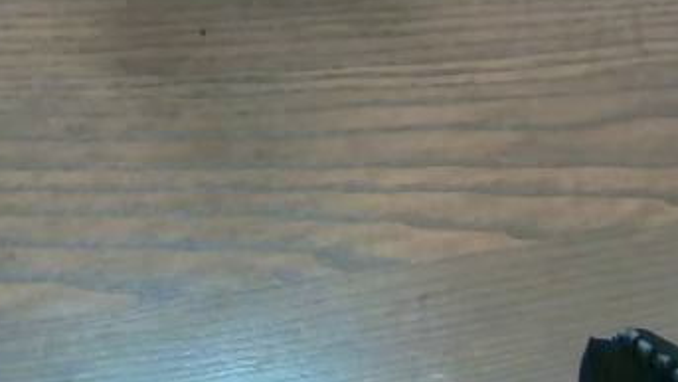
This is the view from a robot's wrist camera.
The camera's distance to the spot at pixel (x=125, y=295) comes out to 10.9 inches.
The camera's distance to the spot at pixel (x=495, y=90) comes out to 12.4 inches.
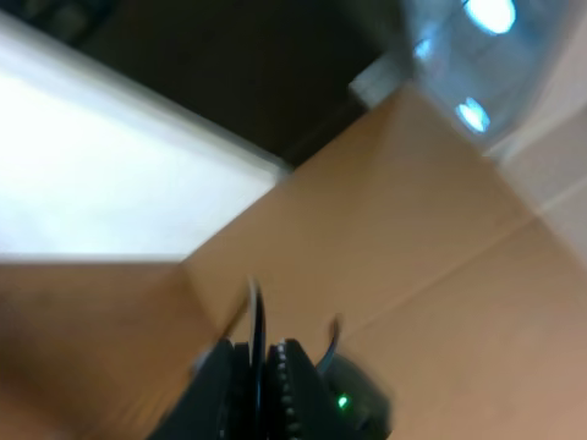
The camera's distance to the spot at pixel (x=191, y=284) comes out to 43.3 inches.
The camera's distance to the spot at pixel (x=347, y=212) comes out to 38.7 inches.
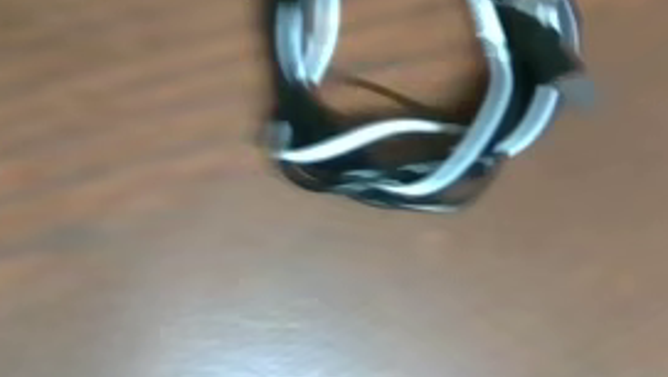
The camera's distance to the spot at pixel (x=590, y=255) comes out to 13.0 inches.
The camera's distance to the spot at pixel (x=240, y=77) comes out to 11.5 inches.
